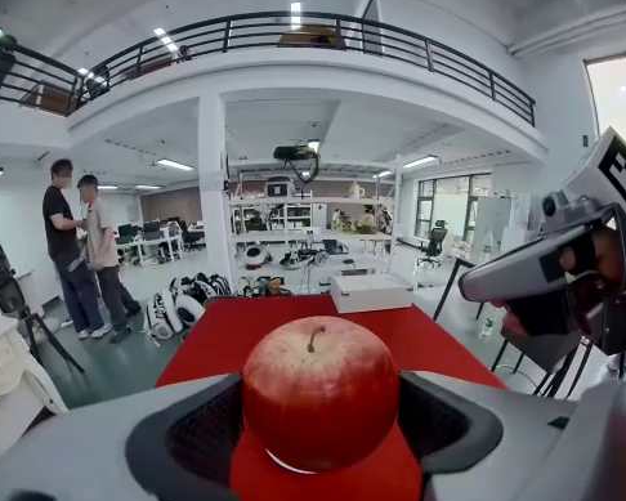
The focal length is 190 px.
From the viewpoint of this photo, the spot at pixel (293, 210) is 629 cm away.
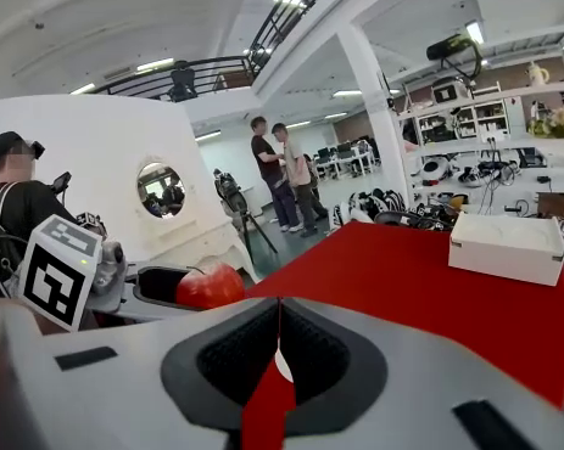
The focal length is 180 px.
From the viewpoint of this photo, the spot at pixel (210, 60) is 283 cm away.
